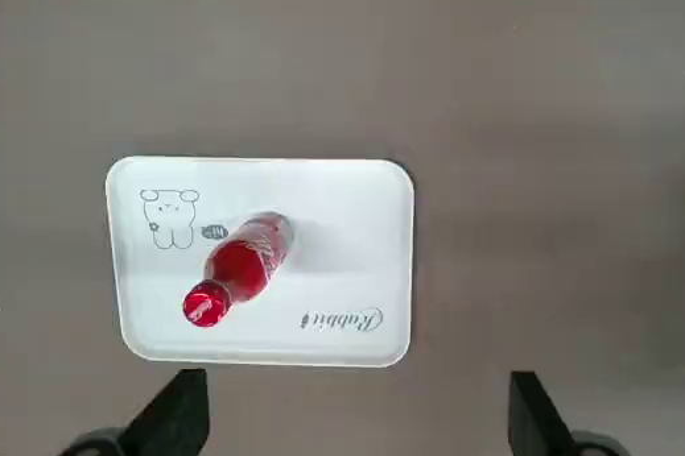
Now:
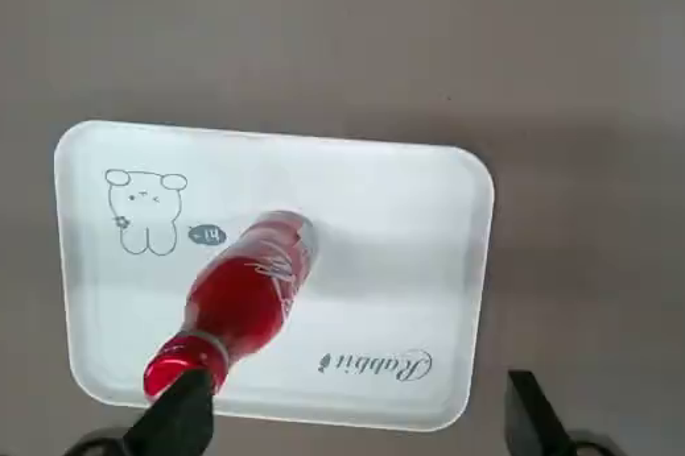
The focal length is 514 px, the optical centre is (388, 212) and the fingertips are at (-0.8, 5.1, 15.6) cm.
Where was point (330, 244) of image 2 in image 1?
[302, 233]
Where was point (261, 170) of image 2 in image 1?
[250, 184]
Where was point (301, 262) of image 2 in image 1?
[279, 243]
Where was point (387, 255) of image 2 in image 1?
[343, 239]
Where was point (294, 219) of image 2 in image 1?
[275, 217]
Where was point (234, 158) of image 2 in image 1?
[230, 177]
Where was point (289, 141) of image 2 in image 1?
[268, 163]
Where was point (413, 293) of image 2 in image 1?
[364, 265]
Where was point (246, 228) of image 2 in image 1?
[241, 224]
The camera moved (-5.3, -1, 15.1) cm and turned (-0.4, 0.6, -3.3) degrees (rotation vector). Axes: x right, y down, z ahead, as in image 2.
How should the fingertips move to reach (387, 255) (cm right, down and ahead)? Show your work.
In image 1: (343, 239)
Lens distortion: small
With the camera's turn undone = (343, 239) rotated by (0.4, -0.6, 3.3) degrees = (336, 233)
Disparity in x = 336 - 387 = -51 px
Pixels from centre = 336 - 388 = -52 px
Depth = (focal length * move right - pixels from centre * move ahead) / disparity = (514 * (-5.3) - (-52) * 15.1) / (-51) = (-2724.2 - (-785.2)) / (-51) = -1939 / (-51) = 38.0 cm
Right of the camera = (x - centre x) * depth / focal length = (387 - 388) * 38.0 / 514 = -0.1 cm
Down from the camera = (y - centre y) * depth / focal length = (255 - 212) * 38.0 / 514 = 3.2 cm
From the fingertips = (right, down, depth) - fingertips = (-0.1, 3.2, 38.0) - (-0.8, 5.1, 15.6) = (0.7, -1.9, 22.4) cm
Between the fingers? no
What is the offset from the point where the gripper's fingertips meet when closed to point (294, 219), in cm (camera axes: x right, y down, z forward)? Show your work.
In image 1: (275, 217)
Lens distortion: small
With the camera's turn undone = (275, 217) rotated by (0.4, -0.6, 3.3) degrees = (269, 207)
Disparity in x = 269 - 294 = -25 px
Pixels from centre = 269 - 388 = -119 px
Depth = (focal length * move right - pixels from centre * move ahead) / disparity = (514 * (-5.3) - (-119) * 15.1) / (-25) = (-2724.2 - (-1796.9)) / (-25) = -927.3 / (-25) = 37.1 cm
Right of the camera = (x - centre x) * depth / focal length = (294 - 388) * 37.1 / 514 = -6.8 cm
Down from the camera = (y - centre y) * depth / focal length = (219 - 212) * 37.1 / 514 = 0.5 cm
From the fingertips = (right, down, depth) - fingertips = (-6.8, 0.5, 37.1) - (-0.8, 5.1, 15.6) = (-6.0, -4.6, 21.5) cm
Between the fingers? no
